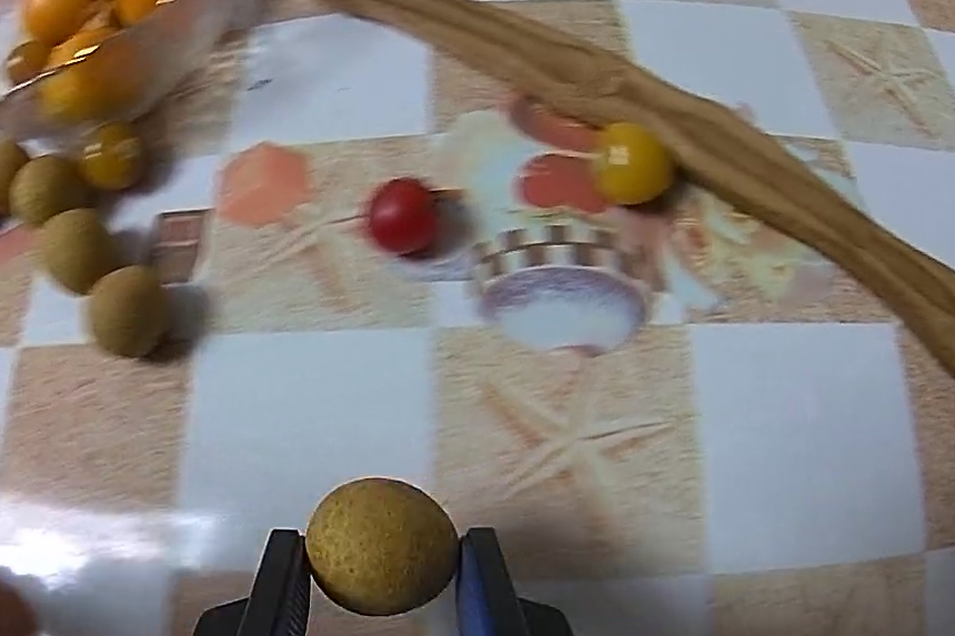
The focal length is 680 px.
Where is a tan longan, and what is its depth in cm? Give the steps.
Pixel: (382, 547)
Edges: (305, 547), (459, 547)
Size in pixels = 459 − 305 = 154 px
Real size ≈ 2.6 cm
Depth = focal length × real size ÷ size in pixels = 680 × 2.6 ÷ 154 = 11.5 cm
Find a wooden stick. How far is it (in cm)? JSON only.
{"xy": [730, 157], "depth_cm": 16.5}
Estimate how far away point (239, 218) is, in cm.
19.8
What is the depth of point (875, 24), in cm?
18.2
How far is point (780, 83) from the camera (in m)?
0.182
